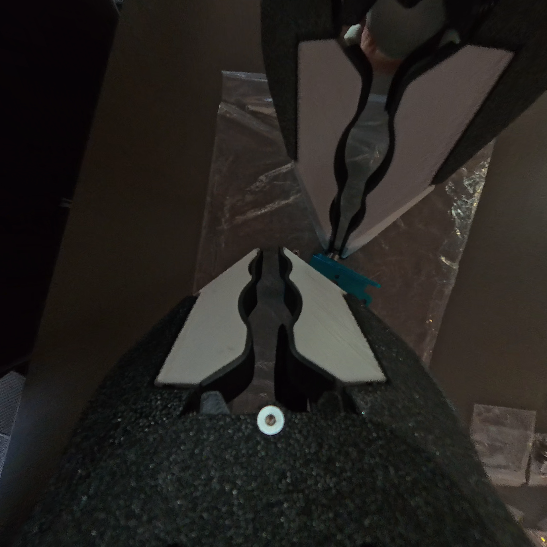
Of the surface at 410,265 and the surface at 240,355, the one sitting further away is the surface at 410,265.
Of the surface at 144,198 and the surface at 30,530, the one sitting further away is the surface at 144,198.
Of the surface at 284,268 and the surface at 132,86, the one sitting further away is the surface at 132,86.
The distance from the camera to the surface at 519,259 comes out to 150 mm.
